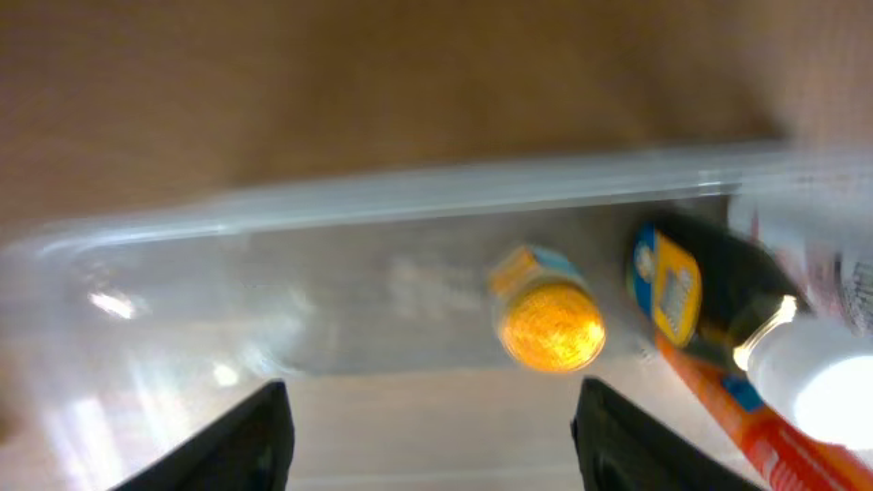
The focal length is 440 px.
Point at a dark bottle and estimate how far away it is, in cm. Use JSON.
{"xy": [711, 287], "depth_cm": 15.5}
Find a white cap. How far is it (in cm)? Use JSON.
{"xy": [810, 360], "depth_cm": 11.3}
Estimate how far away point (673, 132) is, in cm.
20.7
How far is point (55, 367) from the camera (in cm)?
25.1
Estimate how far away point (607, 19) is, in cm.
19.3
